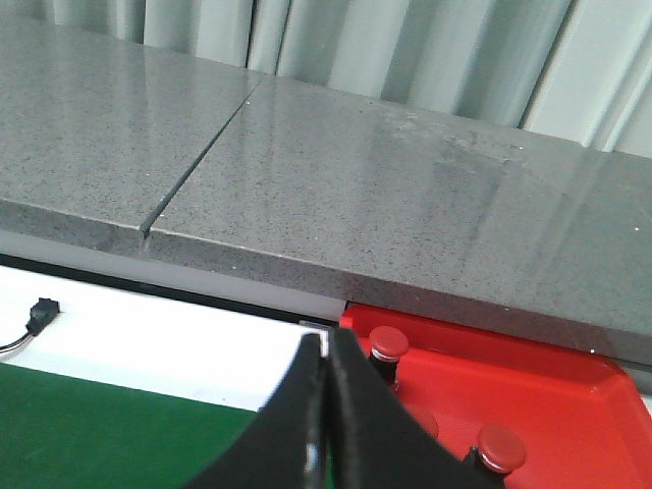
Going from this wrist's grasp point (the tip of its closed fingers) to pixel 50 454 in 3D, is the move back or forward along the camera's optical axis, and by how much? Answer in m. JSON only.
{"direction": "forward", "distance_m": 0.214}

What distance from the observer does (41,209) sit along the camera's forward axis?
509 mm

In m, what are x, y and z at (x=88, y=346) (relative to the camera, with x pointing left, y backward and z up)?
(0.229, -0.494, -0.111)

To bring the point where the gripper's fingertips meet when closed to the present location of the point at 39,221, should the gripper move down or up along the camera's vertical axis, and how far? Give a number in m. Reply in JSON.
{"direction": "up", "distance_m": 0.043}

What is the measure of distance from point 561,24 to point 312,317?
80.9 centimetres

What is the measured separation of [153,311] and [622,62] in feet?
3.188

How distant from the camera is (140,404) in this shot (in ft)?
1.224

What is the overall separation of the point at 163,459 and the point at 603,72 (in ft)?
3.406

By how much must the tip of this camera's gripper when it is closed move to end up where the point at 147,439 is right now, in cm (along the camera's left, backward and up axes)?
(12.6, -23.6, -11.2)

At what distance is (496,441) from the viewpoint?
0.398 m

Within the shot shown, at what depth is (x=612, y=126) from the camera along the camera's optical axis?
1.039 m

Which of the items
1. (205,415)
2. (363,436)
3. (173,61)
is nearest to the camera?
(363,436)

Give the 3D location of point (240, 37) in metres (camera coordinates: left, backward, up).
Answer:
(0.169, -1.036, 0.401)

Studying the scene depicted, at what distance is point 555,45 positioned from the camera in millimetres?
1010

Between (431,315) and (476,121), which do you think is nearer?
(431,315)

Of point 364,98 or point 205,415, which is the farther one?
point 364,98

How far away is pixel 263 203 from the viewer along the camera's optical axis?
60.7 centimetres

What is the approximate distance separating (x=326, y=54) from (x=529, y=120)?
0.457 meters

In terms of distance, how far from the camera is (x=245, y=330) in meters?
0.555

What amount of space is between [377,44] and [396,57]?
0.049m

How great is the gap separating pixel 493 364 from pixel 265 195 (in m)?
0.335

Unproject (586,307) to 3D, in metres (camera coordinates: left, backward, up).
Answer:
(-0.290, -0.558, -0.082)

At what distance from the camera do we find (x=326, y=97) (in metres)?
1.016

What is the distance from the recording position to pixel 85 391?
373 millimetres

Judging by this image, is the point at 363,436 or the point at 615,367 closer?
the point at 363,436

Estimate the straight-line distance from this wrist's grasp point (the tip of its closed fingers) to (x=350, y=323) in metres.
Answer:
0.441

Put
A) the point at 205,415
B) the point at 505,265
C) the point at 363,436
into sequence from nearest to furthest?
1. the point at 363,436
2. the point at 205,415
3. the point at 505,265
